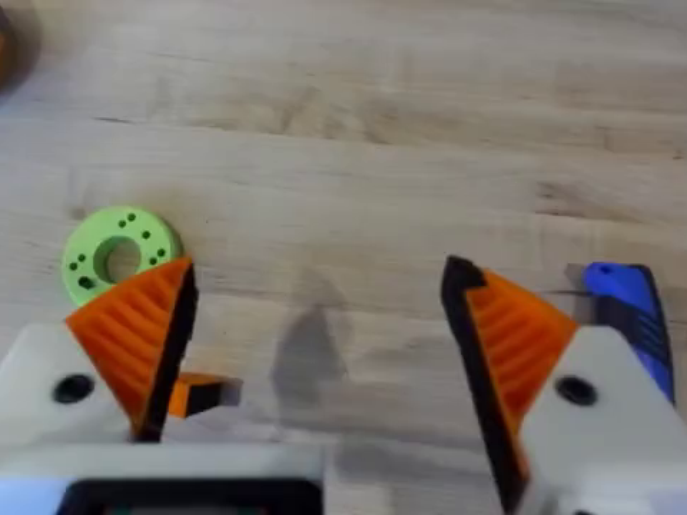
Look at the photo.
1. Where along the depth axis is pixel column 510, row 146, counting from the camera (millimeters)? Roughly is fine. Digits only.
424
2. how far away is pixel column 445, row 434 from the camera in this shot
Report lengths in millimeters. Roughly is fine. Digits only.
381
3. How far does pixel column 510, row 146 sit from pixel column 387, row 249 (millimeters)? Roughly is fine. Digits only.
129
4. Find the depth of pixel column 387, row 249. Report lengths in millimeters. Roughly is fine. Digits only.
408
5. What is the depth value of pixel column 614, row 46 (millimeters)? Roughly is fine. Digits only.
440
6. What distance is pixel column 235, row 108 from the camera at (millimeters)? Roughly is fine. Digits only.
434
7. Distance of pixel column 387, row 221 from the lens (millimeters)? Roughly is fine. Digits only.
413
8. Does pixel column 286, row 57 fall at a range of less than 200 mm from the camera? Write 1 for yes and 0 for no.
0
